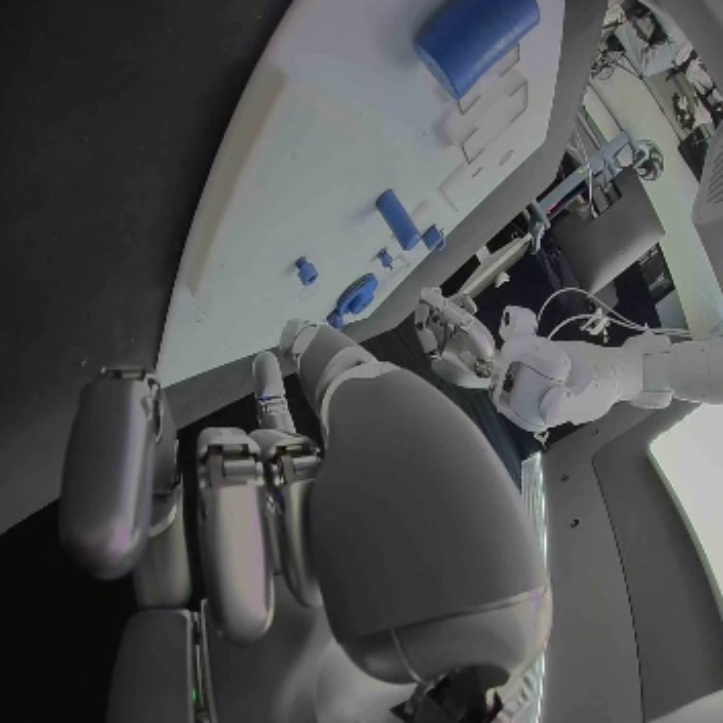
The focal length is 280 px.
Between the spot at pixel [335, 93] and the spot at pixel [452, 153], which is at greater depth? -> The spot at pixel [452, 153].
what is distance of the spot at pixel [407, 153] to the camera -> 17.5 centimetres.
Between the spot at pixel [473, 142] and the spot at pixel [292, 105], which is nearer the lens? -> The spot at pixel [292, 105].
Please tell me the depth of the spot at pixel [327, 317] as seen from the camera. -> 34.6 centimetres.
